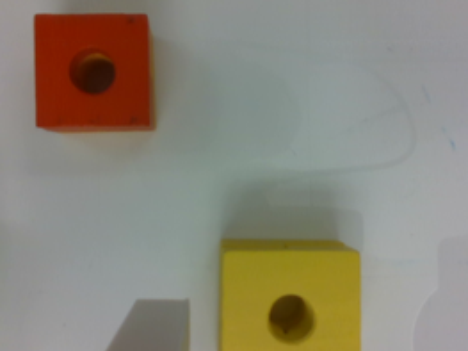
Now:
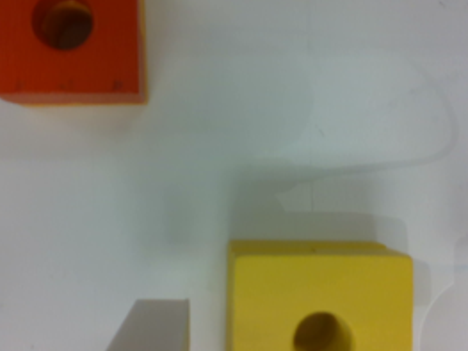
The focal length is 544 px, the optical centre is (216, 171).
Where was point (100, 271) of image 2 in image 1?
[119, 263]
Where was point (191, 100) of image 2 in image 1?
[191, 127]
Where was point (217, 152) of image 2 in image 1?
[212, 168]
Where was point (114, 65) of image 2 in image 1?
[131, 104]
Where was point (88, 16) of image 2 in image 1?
[110, 65]
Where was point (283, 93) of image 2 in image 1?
[265, 121]
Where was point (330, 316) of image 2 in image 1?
[298, 298]
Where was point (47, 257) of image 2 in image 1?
[76, 252]
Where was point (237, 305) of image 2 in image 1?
[225, 289]
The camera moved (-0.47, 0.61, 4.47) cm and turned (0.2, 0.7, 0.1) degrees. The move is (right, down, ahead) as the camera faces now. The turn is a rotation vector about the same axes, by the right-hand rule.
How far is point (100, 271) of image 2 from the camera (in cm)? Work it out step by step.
Match in image 1: (119, 263)
Lens distortion: small
Without the rotation = (119, 263) rotated by (-0.2, -0.7, -0.1) degrees = (112, 265)
Disparity in x = 112 - 100 = 12 px
Pixels from centre = 112 - 216 = -104 px
Depth = (focal length · move right - pixels from centre · move ahead) / disparity = (544 · (-0.47) - (-104) · 4.47) / 12 = (-255.68 - (-464.88)) / 12 = 209.2 / 12 = 17.4 cm
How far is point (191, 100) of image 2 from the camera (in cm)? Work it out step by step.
Match in image 1: (191, 127)
Lens distortion: small
Without the rotation = (191, 127) rotated by (-0.2, -0.7, -0.1) degrees = (184, 129)
Disparity in y = 129 - 100 = 29 px
Pixels from centre = 129 - 171 = -42 px
Depth = (focal length · move down - pixels from centre · move ahead) / disparity = (544 · 0.61 - (-42) · 4.47) / 29 = (331.84 - (-187.74)) / 29 = 519.58 / 29 = 17.9 cm
